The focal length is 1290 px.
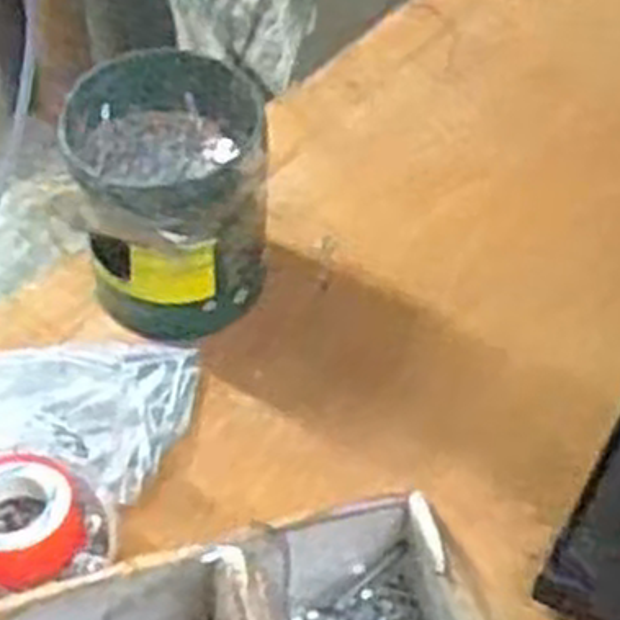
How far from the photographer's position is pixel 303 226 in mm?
822

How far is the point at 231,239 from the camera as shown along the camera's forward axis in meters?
0.708

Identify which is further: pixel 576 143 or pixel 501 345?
pixel 576 143

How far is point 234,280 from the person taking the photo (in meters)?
0.743

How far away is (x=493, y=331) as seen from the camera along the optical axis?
30.12 inches

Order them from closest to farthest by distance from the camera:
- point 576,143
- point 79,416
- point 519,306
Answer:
point 79,416
point 519,306
point 576,143

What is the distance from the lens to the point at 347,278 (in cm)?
78.2

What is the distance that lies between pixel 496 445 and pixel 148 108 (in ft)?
0.904

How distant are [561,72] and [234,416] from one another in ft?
1.214

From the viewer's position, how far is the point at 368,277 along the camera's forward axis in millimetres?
788

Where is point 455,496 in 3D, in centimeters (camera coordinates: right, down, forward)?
(7.8, 10.0, 70.0)

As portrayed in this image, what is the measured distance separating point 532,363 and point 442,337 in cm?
5.4

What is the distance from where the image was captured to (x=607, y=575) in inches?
24.42

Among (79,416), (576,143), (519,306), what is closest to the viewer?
(79,416)

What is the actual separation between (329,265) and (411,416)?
0.112 m

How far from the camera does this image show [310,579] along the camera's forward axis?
62.6 centimetres

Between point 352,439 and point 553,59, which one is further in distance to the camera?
point 553,59

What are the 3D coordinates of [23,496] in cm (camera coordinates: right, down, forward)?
(-14.7, 9.6, 65.7)

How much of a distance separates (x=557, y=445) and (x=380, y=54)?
0.344m

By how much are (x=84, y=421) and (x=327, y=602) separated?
16.7 cm

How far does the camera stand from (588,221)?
0.842m

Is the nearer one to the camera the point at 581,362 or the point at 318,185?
the point at 581,362

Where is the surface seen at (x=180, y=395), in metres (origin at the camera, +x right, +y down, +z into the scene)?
(-0.073, 0.048, 0.724)
